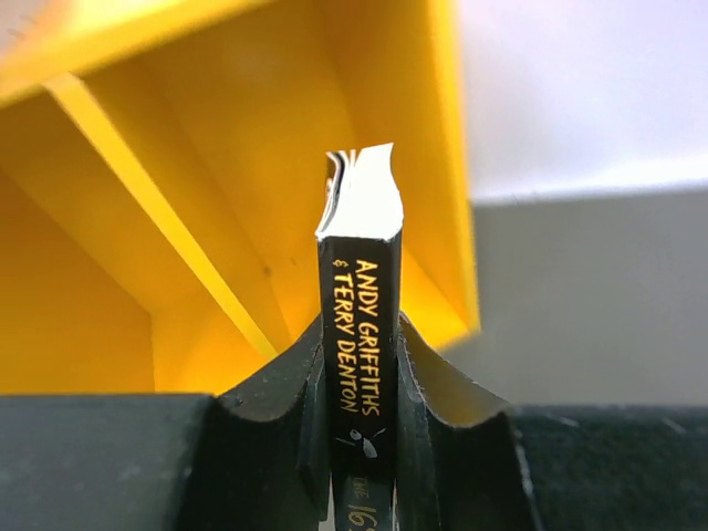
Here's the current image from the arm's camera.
Prompt: Of the two, the surface at x=418, y=105 and the thin black-spined book, which one is farther back?
Response: surface at x=418, y=105

Prompt: The surface at x=347, y=43 and the surface at x=177, y=143: distance, in cm?
Response: 16.4

